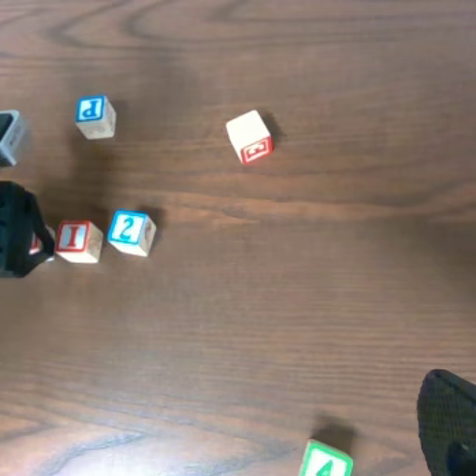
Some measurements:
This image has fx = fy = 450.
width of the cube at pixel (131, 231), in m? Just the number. 0.038
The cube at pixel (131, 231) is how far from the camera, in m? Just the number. 0.381
